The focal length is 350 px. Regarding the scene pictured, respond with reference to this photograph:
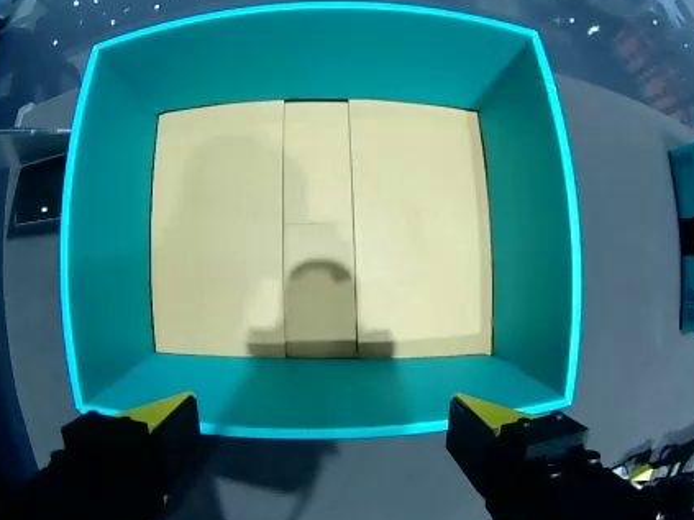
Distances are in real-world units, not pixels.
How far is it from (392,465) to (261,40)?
1.425ft

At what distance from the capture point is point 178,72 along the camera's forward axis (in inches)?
10.25

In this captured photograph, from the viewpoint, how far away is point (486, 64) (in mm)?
262

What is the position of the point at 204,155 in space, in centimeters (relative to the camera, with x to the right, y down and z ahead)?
(-14.6, -11.0, 32.7)

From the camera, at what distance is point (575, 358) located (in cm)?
20.6

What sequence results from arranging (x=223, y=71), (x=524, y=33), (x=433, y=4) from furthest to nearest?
(x=433, y=4), (x=223, y=71), (x=524, y=33)

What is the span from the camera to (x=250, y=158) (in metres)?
0.329

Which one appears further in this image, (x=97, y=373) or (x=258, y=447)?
(x=258, y=447)

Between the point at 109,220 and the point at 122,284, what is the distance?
0.196 feet

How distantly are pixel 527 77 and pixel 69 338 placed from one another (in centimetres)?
41.2

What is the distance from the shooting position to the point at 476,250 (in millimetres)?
339

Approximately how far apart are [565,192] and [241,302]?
29.7cm

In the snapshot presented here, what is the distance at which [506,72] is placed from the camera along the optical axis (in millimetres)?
266

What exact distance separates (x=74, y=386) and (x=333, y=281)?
0.248 meters

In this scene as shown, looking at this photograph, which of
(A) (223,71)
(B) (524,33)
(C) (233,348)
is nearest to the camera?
(B) (524,33)

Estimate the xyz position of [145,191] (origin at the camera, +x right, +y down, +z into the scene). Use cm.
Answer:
(-20.6, -7.3, 31.0)

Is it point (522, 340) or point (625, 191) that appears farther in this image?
point (625, 191)

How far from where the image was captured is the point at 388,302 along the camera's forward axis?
0.331 m

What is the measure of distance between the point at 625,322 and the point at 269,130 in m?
0.508

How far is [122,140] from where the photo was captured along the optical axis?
0.257 meters

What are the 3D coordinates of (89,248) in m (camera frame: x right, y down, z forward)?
(-0.200, -0.012, 0.217)

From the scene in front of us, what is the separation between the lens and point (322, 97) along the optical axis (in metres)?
0.331

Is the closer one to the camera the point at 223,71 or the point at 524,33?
the point at 524,33
